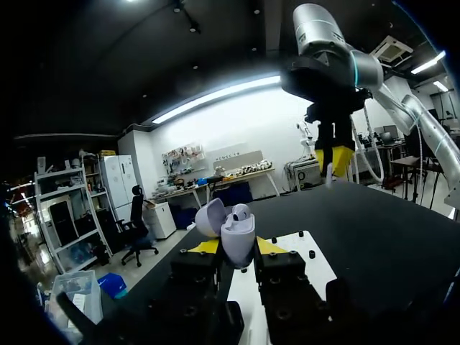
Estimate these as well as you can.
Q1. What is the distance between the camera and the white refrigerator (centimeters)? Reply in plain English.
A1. The white refrigerator appears at a camera distance of 242.0 centimetres.

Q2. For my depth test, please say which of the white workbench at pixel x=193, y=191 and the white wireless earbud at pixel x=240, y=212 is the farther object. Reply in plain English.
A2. Between the white workbench at pixel x=193, y=191 and the white wireless earbud at pixel x=240, y=212, the one lying at greater depth is the white workbench.

